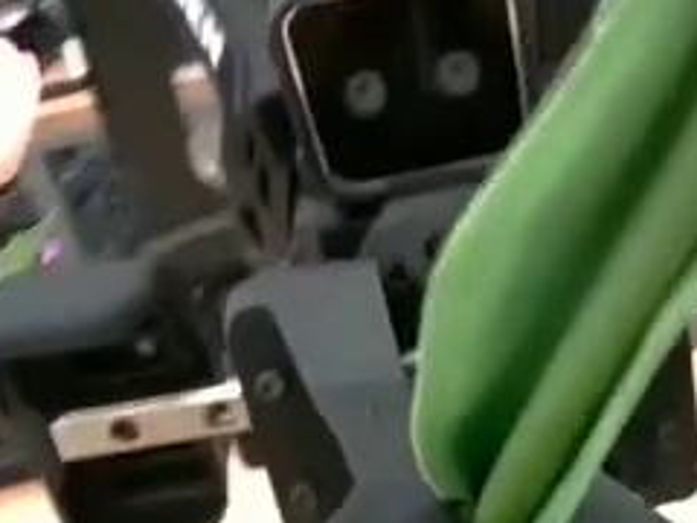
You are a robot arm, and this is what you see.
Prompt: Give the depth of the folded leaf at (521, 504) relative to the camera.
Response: 3.2 in from the camera.

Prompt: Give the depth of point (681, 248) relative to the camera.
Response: 3.0 in from the camera.

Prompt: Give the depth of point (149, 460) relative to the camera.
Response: 7.7 in from the camera.

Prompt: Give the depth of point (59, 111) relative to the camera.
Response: 71.1 in from the camera.

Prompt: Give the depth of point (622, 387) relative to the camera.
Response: 3.2 in from the camera.

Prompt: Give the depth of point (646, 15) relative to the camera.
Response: 2.9 in from the camera.

